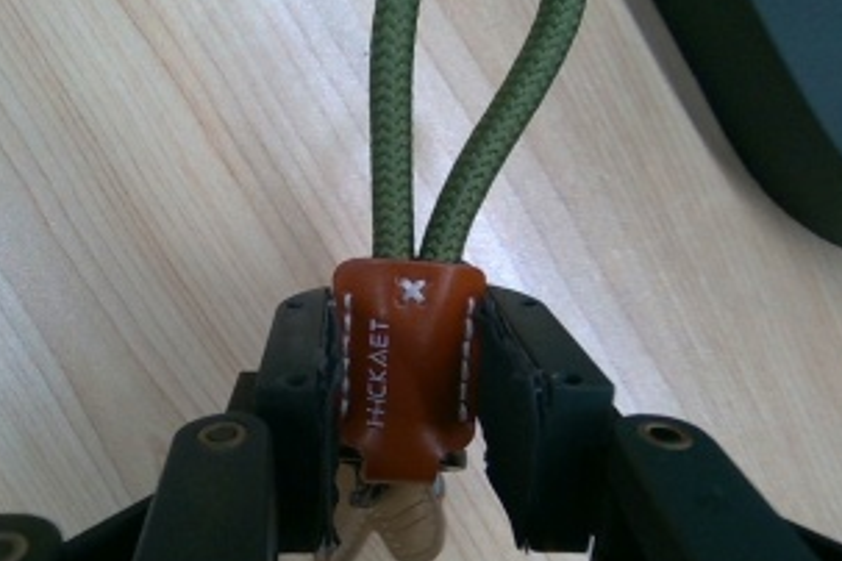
In the real world, how long is the brown leather tag?
A. 2.0 in B. 1.2 in
B
Let's figure out how wide the brown leather tag is.
A. 1.6 in B. 3.2 in C. 6.7 in D. 0.7 in
D
How far away does the brown leather tag sit from the point where this was shot?
A. 6.0 in B. 10.8 in C. 3.3 in
C
